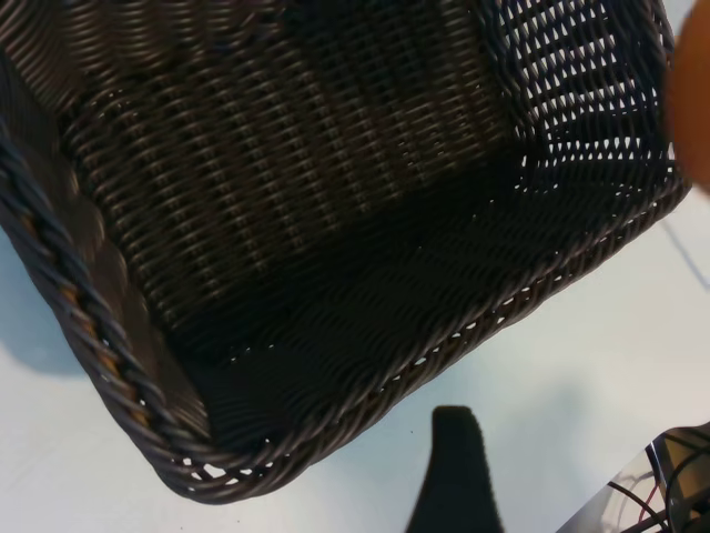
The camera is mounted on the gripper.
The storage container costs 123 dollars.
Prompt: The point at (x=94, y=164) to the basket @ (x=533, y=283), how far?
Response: 0.172 m

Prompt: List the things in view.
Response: There is a dark woven basket on a white surface, a blurry orange object at the right edge, a blurry black object at the bottom, and some wires in the lower right corner.

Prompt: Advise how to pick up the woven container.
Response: Grip it by its braided rim.

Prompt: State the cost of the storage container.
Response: The storage container costs 123 dollars.

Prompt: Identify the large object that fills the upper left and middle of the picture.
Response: It is a dark brown woven basket.

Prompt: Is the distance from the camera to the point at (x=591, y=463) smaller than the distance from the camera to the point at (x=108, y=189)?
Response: no

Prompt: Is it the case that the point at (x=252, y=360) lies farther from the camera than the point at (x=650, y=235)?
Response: no

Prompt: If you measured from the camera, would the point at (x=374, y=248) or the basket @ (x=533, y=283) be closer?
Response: the basket @ (x=533, y=283)

